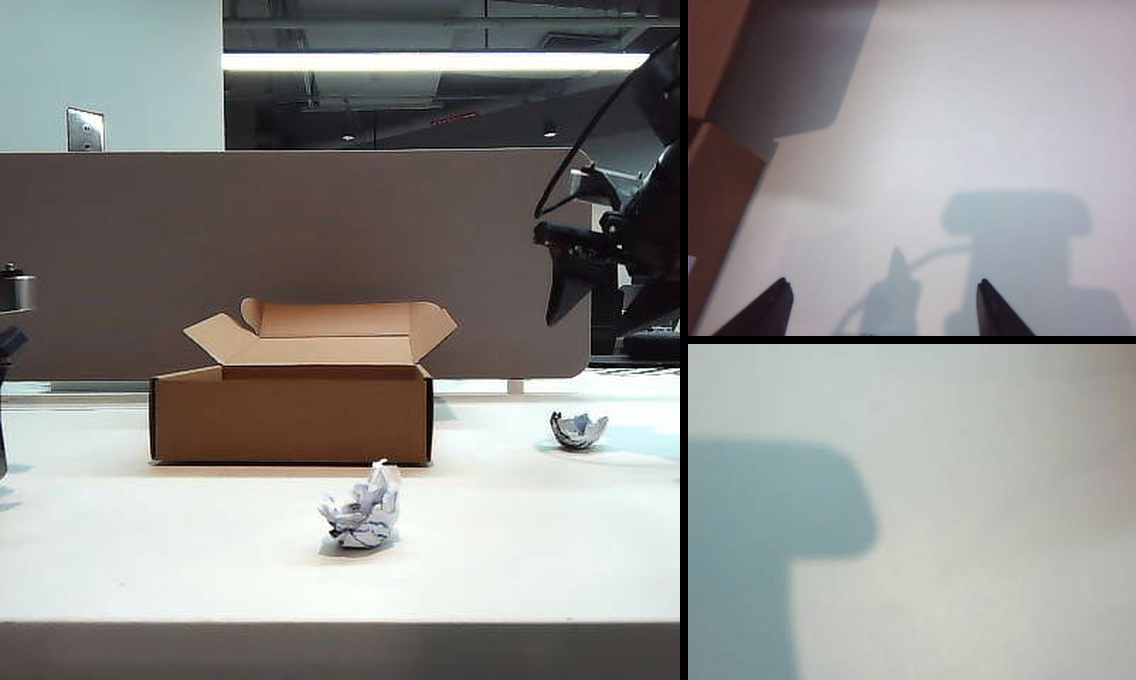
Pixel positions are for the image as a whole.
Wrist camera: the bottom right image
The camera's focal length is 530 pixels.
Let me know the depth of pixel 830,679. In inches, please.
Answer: Depth: 4.4 inches.
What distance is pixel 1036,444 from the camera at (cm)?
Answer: Its depth is about 12.3 centimeters.
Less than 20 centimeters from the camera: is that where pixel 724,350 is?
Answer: Yes.
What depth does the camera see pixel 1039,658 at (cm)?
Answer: 11.7 centimeters, roughly.
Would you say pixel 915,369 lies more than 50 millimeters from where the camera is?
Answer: Yes.
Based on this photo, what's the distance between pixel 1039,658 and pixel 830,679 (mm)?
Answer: Best guess: 46 millimeters.
